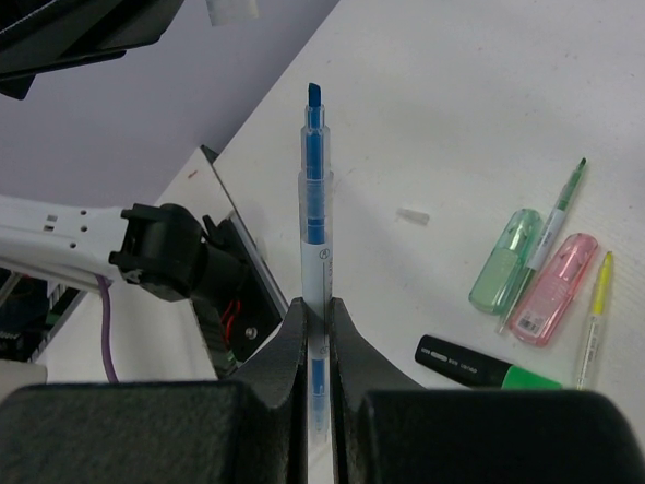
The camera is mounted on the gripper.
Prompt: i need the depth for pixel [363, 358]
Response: 9.2 cm

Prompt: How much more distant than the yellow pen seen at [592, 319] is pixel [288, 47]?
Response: 40.5 cm

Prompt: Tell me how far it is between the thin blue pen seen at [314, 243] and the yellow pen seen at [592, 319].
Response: 23.4 cm

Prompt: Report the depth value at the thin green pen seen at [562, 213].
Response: 31.3 cm

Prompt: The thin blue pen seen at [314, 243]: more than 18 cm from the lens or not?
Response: No

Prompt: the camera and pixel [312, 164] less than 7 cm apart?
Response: No

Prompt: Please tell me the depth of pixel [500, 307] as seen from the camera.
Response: 31.2 cm

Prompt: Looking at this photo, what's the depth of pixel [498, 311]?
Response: 31.4 cm

